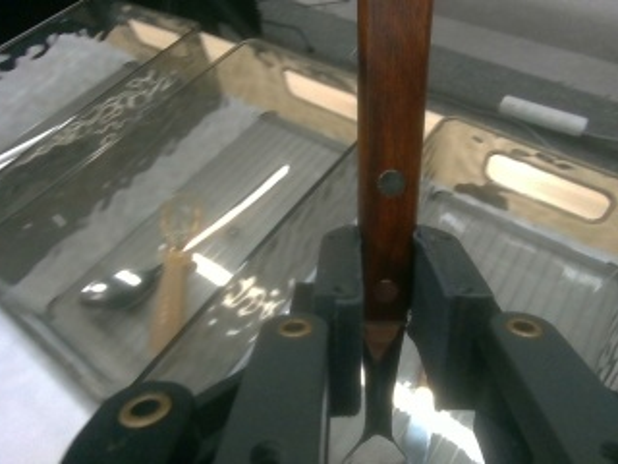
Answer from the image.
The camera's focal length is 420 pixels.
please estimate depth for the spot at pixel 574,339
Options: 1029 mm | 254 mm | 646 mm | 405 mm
254 mm
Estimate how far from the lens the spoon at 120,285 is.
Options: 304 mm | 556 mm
304 mm
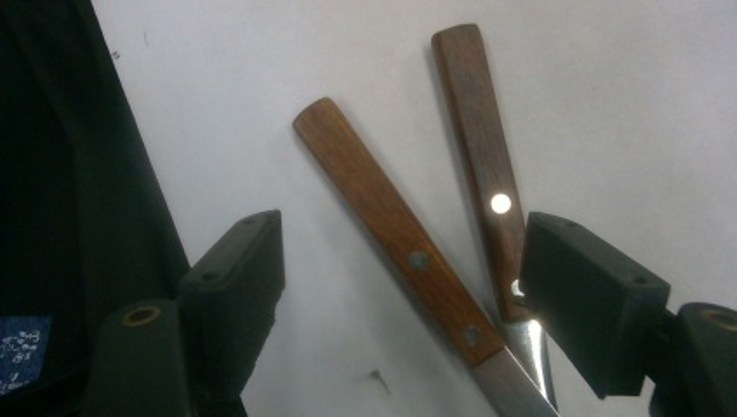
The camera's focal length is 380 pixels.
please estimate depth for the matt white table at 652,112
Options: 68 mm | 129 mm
129 mm
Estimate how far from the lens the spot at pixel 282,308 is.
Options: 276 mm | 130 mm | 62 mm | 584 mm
130 mm
